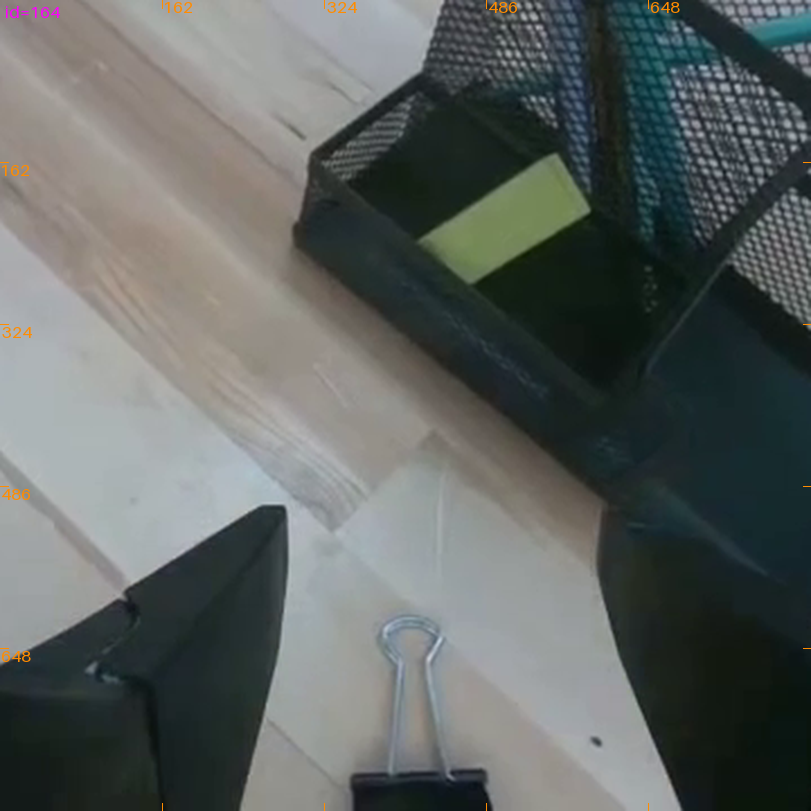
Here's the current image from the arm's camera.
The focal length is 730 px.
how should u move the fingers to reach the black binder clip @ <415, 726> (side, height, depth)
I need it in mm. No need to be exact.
1 left, 82 down and 46 forward
